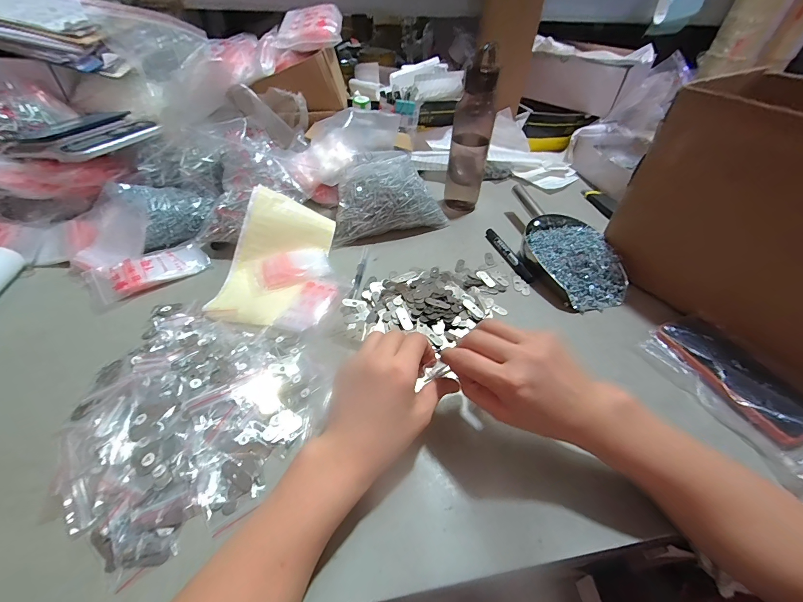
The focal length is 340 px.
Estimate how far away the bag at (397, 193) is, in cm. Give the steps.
Edges: (335, 219), (448, 219)
Real span ≈ 19.4 cm
Apparent span = 448 - 335 = 113 px
Distance from the camera = focal length × real span / apparent span = 340 × 19.4 / 113 = 58.4 cm
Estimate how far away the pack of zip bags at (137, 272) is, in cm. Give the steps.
Edges: (89, 294), (207, 254)
Real span ≈ 17.4 cm
Apparent span = √((207 - 89)² + (294 - 254)²) = 125 px
Distance from the camera = focal length × real span / apparent span = 340 × 17.4 / 125 = 47.3 cm
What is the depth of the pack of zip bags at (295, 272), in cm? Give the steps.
Edges: (259, 276), (328, 259)
Real span ≈ 10.3 cm
Apparent span = √((328 - 259)² + (276 - 259)²) = 71 px
Distance from the camera = focal length × real span / apparent span = 340 × 10.3 / 71 = 49.3 cm
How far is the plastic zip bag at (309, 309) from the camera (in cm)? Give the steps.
Edges: (329, 281), (289, 330)
Real span ≈ 8.2 cm
Apparent span = √((329 - 289)² + (330 - 281)²) = 63 px
Distance from the camera = focal length × real span / apparent span = 340 × 8.2 / 63 = 44.3 cm
